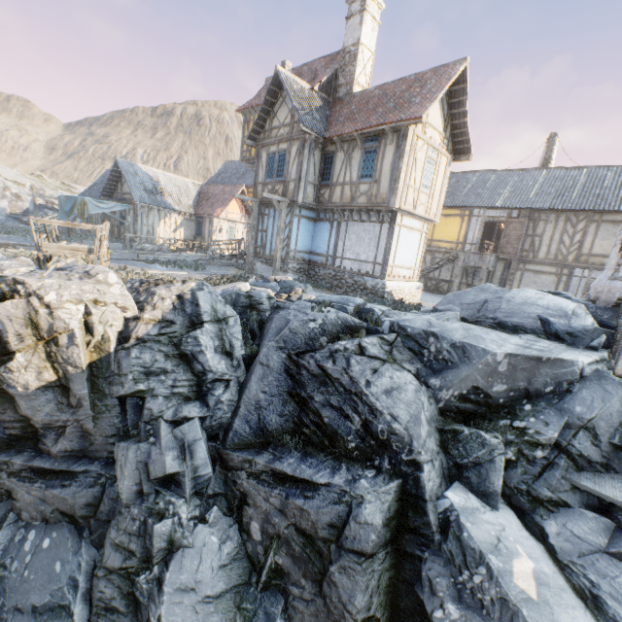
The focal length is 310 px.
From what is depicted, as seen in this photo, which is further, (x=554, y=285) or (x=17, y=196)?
(x=17, y=196)

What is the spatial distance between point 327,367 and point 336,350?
57cm

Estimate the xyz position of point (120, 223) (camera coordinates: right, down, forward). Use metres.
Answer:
(-15.29, -7.04, 24.91)

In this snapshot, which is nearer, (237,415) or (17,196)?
(237,415)

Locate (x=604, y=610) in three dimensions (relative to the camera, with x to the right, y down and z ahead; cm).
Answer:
(668, 684, 709)

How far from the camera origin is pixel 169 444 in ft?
24.3

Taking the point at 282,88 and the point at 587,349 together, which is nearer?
the point at 587,349

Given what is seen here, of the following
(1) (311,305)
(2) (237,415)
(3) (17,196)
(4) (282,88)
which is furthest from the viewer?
(3) (17,196)

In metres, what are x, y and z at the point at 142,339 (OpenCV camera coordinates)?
(-4.33, 0.74, 7.98)

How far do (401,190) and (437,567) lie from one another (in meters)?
12.1

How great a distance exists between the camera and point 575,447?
816cm

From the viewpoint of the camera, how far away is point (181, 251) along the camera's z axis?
83.5 ft

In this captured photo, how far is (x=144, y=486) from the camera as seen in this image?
724 centimetres

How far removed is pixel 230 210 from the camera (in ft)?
91.0

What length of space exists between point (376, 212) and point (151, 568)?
44.6 feet

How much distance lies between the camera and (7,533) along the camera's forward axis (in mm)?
7844

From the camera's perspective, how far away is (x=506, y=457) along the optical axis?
27.5 feet

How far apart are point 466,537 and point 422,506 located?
1.03 m

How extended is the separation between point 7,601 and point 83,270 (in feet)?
25.8

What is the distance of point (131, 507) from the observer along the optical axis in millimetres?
7180

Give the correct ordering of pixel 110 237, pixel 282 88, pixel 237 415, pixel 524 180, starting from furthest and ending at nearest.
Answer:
1. pixel 110 237
2. pixel 524 180
3. pixel 282 88
4. pixel 237 415

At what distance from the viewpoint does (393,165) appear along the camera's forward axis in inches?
491

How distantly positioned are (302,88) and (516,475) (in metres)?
18.3
